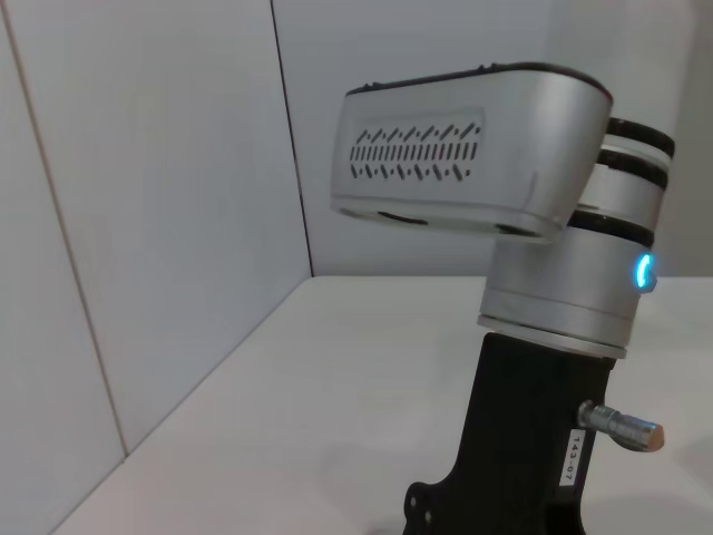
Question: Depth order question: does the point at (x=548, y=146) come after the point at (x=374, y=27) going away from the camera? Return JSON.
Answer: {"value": false}

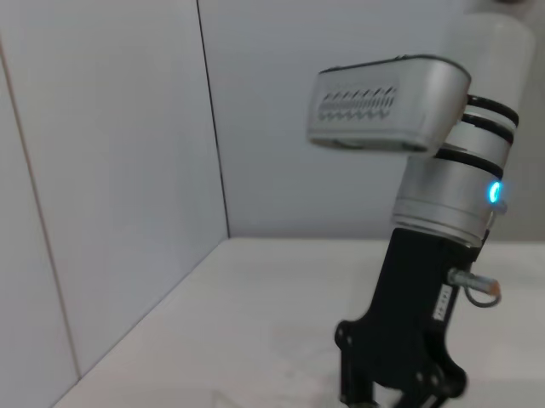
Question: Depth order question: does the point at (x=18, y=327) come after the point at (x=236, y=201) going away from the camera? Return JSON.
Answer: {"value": false}

